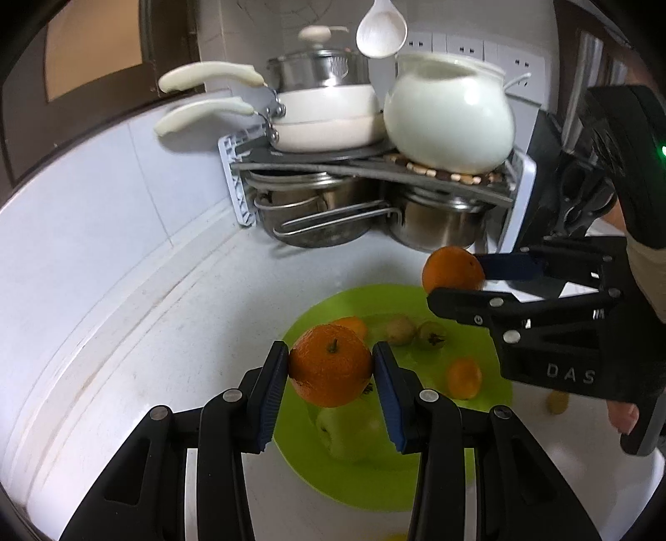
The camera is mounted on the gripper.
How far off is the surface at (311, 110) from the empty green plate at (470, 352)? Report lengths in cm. not in the image
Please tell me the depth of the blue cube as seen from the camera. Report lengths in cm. not in the image
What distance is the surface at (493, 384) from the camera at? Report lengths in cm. 18 cm
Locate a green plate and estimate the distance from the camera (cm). (310, 466), 15 cm
